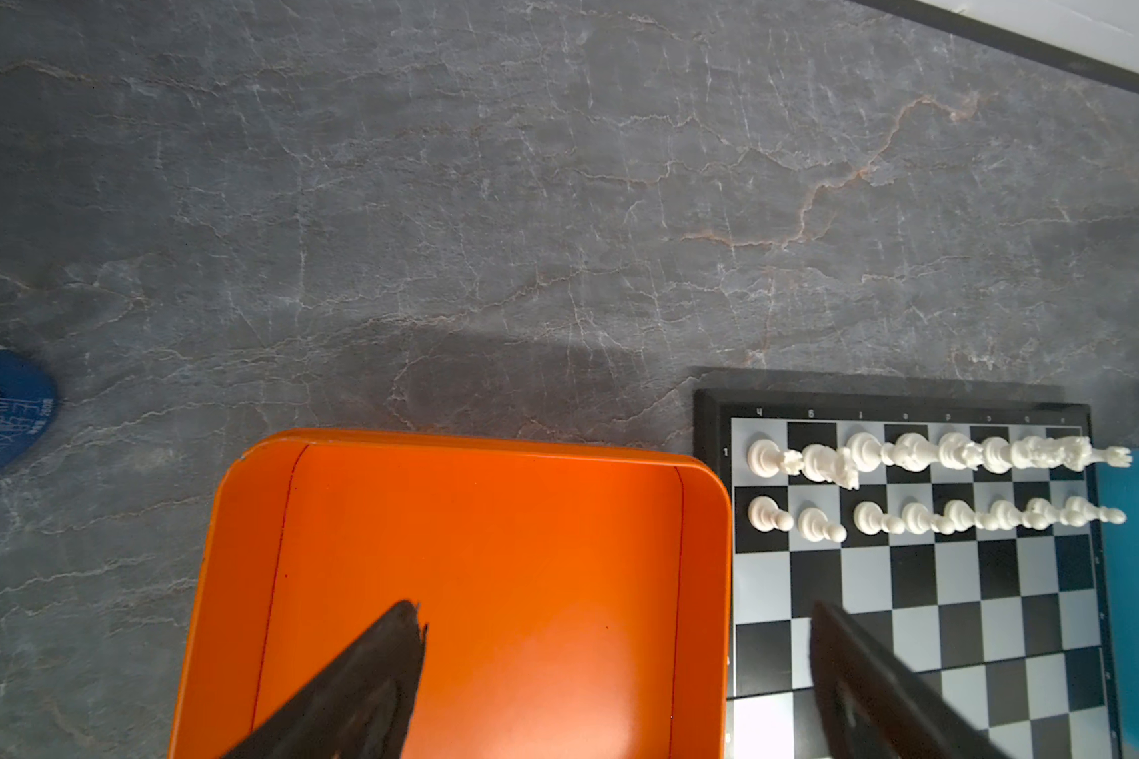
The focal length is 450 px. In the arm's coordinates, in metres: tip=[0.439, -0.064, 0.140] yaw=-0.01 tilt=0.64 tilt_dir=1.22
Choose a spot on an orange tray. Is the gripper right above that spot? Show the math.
Orange tray: pixel (557, 552)
Going straight down, the gripper lands at: (549, 514)
Gap right in the picture ≈ 0.004 m
Gap up in the picture ≈ -0.017 m
Picture right, in the arm's axes = (cos(yaw), sin(yaw)) = (cos(-0.01), sin(-0.01)) = (1.000, -0.010)
Picture up, in the arm's axes = (-sin(yaw), cos(yaw)) = (0.010, 1.000)
Move = gap right × picture right + gap up × picture up = 0.004 × (1.000, -0.010) + (-0.017) × (0.010, 1.000) = (0.004, -0.017) m
Target = tip + move = (0.439, -0.064) + (0.004, -0.017) = (0.443, -0.081) m
Distance to move = √(0.004² + (-0.017)²) = 0.017 m
Lined up (within 0.02 m)? 0.017 < 0.02, so yes
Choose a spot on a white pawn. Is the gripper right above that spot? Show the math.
White pawn: pixel (766, 516)
Going straight down, the gripper lands at: (549, 514)
Gap right in the picture ≈ 0.104 m
Gap up in the picture ≈ -0.002 m
Picture right, in the arm's axes = (cos(yaw), sin(yaw)) = (cos(-0.01), sin(-0.01)) = (1.000, -0.010)
Picture up, in the arm's axes = (-sin(yaw), cos(yaw)) = (0.010, 1.000)
Move = gap right × picture right + gap up × picture up = 0.104 × (1.000, -0.010) + (-0.002) × (0.010, 1.000) = (0.104, -0.003) m
Target = tip + move = (0.439, -0.064) + (0.104, -0.003) = (0.543, -0.067) m
Distance to move = √(0.104² + (-0.003)²) = 0.104 m
Lined up (within 0.02 m)? 0.104 ≥ 0.02, so no
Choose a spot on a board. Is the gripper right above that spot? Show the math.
Board: pixel (984, 607)
Going straight down, the gripper lands at: (549, 514)
Gap right in the picture ≈ 0.252 m
Gap up in the picture ≈ -0.058 m
Picture right, in the arm's axes = (cos(yaw), sin(yaw)) = (cos(-0.01), sin(-0.01)) = (1.000, -0.010)
Picture up, in the arm's axes = (-sin(yaw), cos(yaw)) = (0.010, 1.000)
Move = gap right × picture right + gap up × picture up = 0.252 × (1.000, -0.010) + (-0.058) × (0.010, 1.000) = (0.251, -0.061) m
Target = tip + move = (0.439, -0.064) + (0.251, -0.061) = (0.690, -0.125) m
Distance to move = √(0.251² + (-0.061)²) = 0.258 m
Lined up (within 0.02 m)? 0.258 ≥ 0.02, so no
